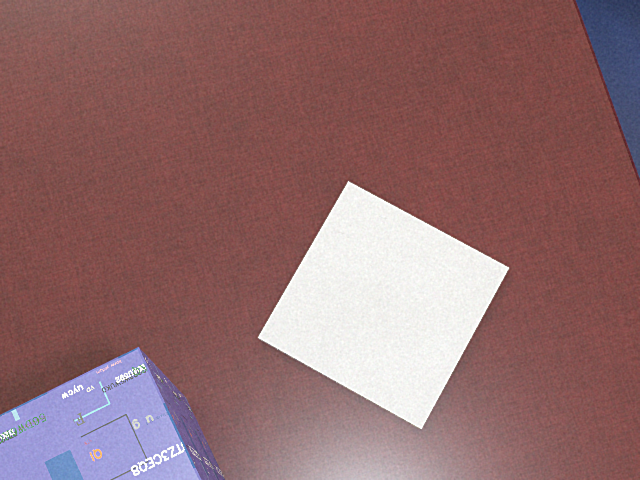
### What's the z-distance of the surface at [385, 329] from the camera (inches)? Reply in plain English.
It's 27.0 inches away.

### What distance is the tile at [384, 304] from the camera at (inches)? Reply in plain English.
About 27.2 inches from the camera.

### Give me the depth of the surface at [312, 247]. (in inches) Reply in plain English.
Around 27.4 inches.

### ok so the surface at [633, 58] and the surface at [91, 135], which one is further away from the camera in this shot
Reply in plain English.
The surface at [633, 58] is further.

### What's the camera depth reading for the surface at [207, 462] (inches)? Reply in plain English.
The depth is 23.6 inches.

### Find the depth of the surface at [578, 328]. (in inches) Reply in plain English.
Somewhere near 27.2 inches.

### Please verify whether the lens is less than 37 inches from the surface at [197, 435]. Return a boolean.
True

